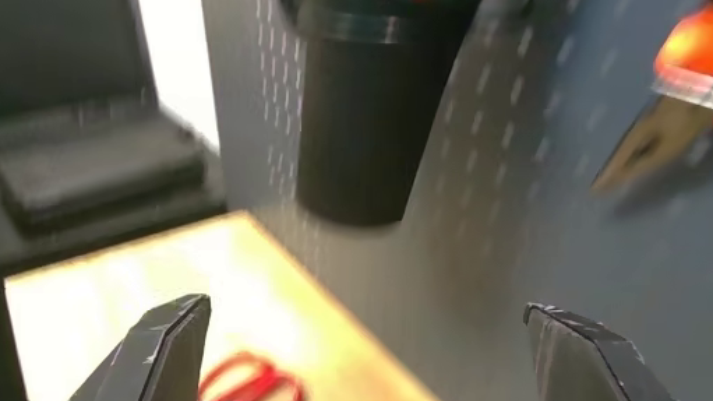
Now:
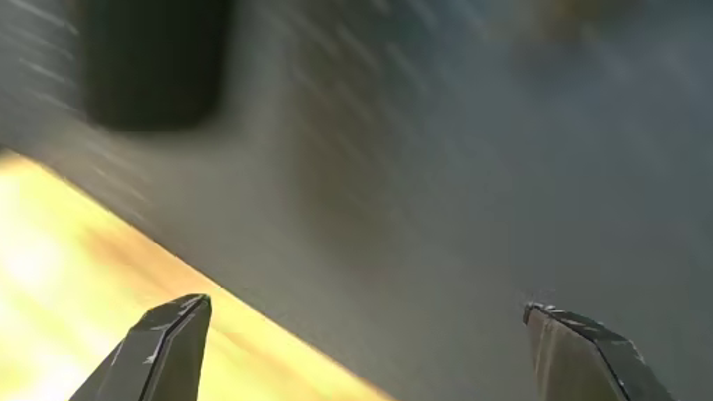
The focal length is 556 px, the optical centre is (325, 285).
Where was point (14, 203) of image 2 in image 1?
[231, 245]
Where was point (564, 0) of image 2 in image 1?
[663, 165]
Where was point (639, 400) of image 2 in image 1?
on the gripper
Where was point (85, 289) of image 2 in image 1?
[272, 321]
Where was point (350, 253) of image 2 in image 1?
[485, 329]
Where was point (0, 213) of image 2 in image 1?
[220, 251]
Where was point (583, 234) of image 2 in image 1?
[673, 344]
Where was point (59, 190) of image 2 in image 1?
[265, 240]
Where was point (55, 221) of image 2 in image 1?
[258, 264]
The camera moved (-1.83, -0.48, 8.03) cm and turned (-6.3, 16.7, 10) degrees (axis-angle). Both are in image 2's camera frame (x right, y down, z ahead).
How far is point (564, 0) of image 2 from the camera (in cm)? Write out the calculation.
Match in image 1: (663, 165)
Lens distortion: small
Corrected for the turn = (663, 165) rotated by (6.3, -16.7, -10) degrees = (450, 77)
Disparity in x = 450 - 564 = -114 px
Pixels from centre = 450 - 325 = 125 px
Depth = (focal length × move right - pixels from centre × move ahead) / disparity = (556 × (-1.83) - 125 × 8.03) / (-114) = (-1017.48 - 1003.75) / (-114) = -2021.23 / (-114) = 17.7 cm
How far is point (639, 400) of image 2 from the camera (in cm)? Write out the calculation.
Match in image 1: it moves with the camera, so can't triangulate
Estimated depth ≈ 8.8 cm
